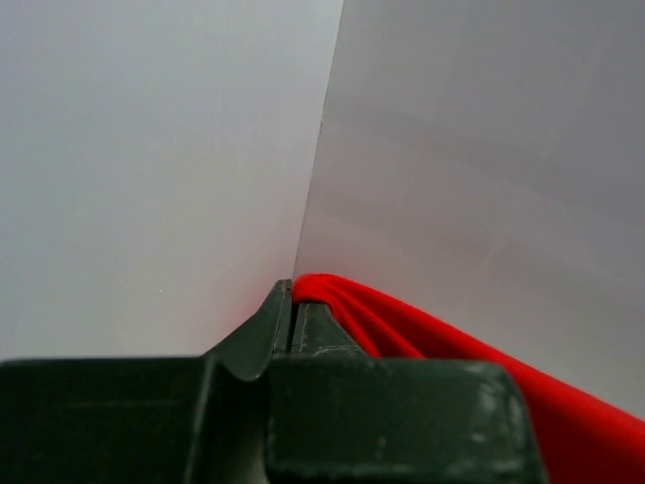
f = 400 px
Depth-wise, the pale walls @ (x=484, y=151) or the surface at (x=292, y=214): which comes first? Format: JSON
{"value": "pale walls @ (x=484, y=151)"}
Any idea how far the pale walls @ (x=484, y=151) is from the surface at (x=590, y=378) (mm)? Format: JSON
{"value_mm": 487}
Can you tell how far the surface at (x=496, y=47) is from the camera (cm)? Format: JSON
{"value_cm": 58.8}
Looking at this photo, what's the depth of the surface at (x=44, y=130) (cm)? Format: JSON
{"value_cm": 28.9}
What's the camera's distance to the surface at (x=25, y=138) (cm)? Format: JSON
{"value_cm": 27.9}
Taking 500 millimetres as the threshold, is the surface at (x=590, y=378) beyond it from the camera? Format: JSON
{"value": true}
